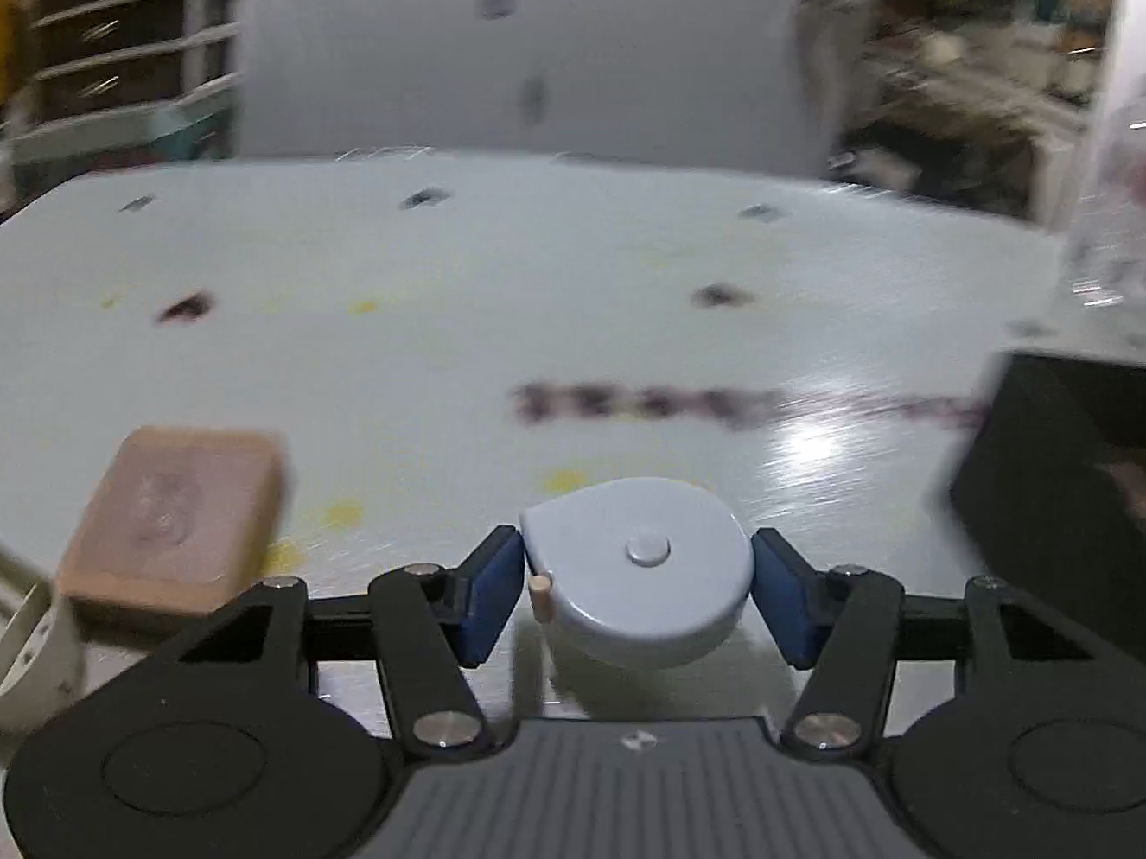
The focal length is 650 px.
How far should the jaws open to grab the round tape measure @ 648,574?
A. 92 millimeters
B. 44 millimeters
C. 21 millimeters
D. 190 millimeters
B. 44 millimeters
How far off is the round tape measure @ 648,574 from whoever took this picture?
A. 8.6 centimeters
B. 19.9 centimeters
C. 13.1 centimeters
C. 13.1 centimeters
